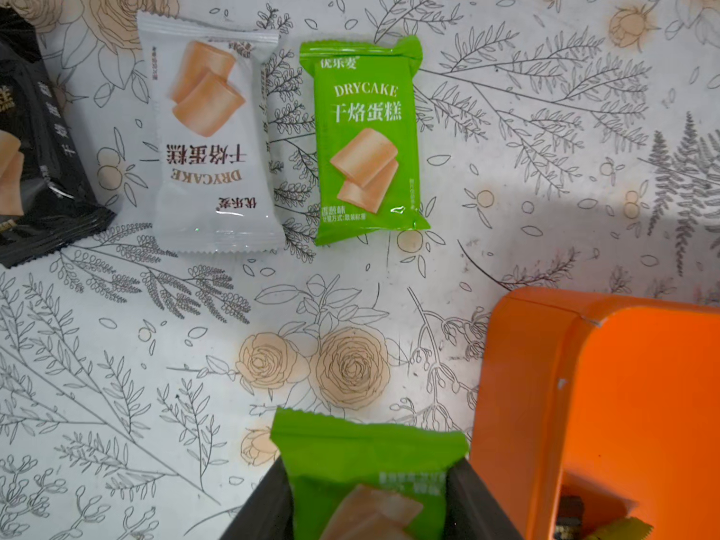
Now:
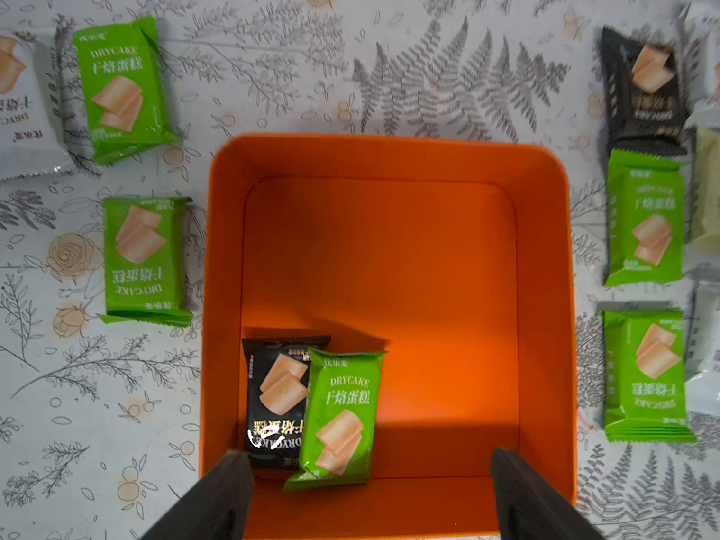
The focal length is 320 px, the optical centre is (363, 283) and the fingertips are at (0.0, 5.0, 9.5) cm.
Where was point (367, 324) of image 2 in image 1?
[615, 481]
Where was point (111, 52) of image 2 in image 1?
[361, 90]
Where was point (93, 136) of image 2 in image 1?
[325, 213]
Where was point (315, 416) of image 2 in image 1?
out of view
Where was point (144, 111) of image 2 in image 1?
[397, 184]
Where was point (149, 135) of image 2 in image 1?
[399, 220]
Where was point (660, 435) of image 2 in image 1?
out of view
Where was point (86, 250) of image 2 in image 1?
[287, 356]
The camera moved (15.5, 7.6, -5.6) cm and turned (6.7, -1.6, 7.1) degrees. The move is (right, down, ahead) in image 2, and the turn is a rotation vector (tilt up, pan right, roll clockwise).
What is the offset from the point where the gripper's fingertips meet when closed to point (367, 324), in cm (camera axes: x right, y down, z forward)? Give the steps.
Match in image 1: (615, 481)
Lens distortion: small
With the camera's turn undone = (615, 481) rotated by (-6.7, 1.6, -7.1) degrees = (679, 505)
Parallax in x = 679 - 367 = 312 px
Pixels from centre = 679 - 363 = 316 px
Depth = (focal length * move right - pixels from centre * move ahead) / parallax = (320 * 15.5 - 316 * (-5.6)) / 312 = (4960 - (-1769.6)) / 312 = 6729.6 / 312 = 21.6 cm
Right of the camera ~ 0.3 cm
Down from the camera ~ 2.6 cm
From the fingertips = (right, down, depth) - fingertips = (0.3, 2.6, 21.6) - (0.0, 5.0, 9.5) = (0.3, -2.4, 12.1) cm
Between the fingers? no
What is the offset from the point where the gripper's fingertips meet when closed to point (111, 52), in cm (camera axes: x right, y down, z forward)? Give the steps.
Match in image 1: (361, 90)
Lens distortion: small
With the camera's turn undone = (361, 90) rotated by (-6.7, 1.6, -7.1) degrees = (350, 139)
Parallax in x = 350 - 111 = 239 px
Pixels from centre = 350 - 363 = -13 px
Depth = (focal length * move right - pixels from centre * move ahead) / parallax = (320 * 15.5 - (-13) * (-5.6)) / 239 = (4960 - 72.8) / 239 = 4887.2 / 239 = 20.4 cm
Right of the camera ~ -16.1 cm
Down from the camera ~ -13.8 cm
From the fingertips = (right, down, depth) - fingertips = (-16.1, -13.8, 20.4) - (0.0, 5.0, 9.5) = (-16.1, -18.8, 10.9) cm
Between the fingers? no
